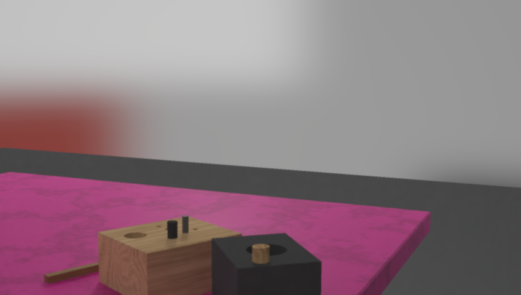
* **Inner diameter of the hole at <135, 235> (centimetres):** 2
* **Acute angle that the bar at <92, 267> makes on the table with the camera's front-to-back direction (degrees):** 45
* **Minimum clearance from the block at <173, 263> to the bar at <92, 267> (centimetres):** 3
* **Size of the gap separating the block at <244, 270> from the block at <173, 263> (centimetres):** 3
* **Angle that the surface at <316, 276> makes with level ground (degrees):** 90
